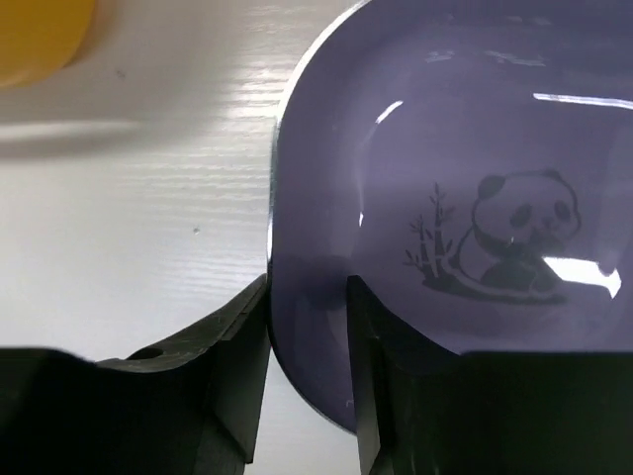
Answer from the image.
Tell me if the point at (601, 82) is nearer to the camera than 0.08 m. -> No
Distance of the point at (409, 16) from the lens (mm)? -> 114 mm
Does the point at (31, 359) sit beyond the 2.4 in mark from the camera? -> No
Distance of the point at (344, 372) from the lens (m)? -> 0.159 m
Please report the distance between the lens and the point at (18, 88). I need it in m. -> 0.143 m
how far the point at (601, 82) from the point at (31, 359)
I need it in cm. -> 14.9 cm
